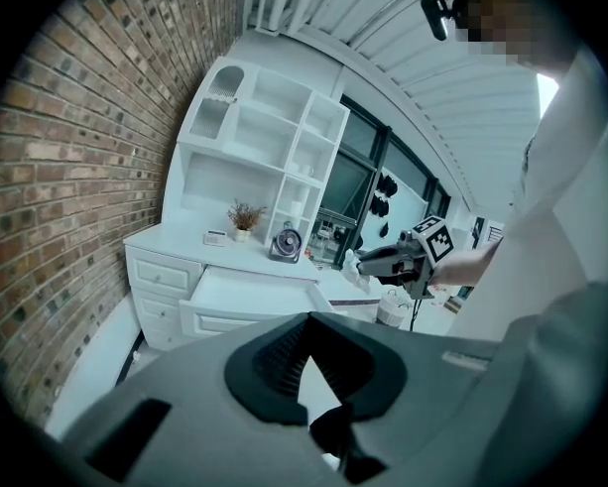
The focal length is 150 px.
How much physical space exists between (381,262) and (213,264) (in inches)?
25.30

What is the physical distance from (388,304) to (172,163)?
90.49 inches

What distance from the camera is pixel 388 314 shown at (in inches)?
58.89

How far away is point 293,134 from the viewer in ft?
2.877

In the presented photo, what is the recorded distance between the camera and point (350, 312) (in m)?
1.880

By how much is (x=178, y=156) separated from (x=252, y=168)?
524 millimetres

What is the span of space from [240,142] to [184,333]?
3.853 ft

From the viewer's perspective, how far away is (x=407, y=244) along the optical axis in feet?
0.893

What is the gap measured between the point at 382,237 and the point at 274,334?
2.554m

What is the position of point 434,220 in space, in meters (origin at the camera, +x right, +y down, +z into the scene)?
(0.253, -0.043, 0.234)

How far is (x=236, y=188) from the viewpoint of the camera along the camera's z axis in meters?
1.045

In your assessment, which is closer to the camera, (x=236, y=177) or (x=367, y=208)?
(x=236, y=177)

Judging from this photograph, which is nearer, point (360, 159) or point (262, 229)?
point (262, 229)

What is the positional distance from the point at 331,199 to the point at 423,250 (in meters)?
1.709

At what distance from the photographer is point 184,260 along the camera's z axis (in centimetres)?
53.8

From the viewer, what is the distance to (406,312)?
1.450m

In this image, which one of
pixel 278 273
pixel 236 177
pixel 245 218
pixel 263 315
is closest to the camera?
pixel 263 315

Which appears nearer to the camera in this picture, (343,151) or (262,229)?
(262,229)

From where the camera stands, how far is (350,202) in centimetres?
197.0

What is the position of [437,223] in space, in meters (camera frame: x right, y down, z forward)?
(0.244, -0.036, 0.219)

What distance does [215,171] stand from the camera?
0.958 metres

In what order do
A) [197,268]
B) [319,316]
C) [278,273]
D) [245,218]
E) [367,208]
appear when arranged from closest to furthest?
[319,316] → [197,268] → [278,273] → [245,218] → [367,208]

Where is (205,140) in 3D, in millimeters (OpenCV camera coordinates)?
(-561, -592, 661)
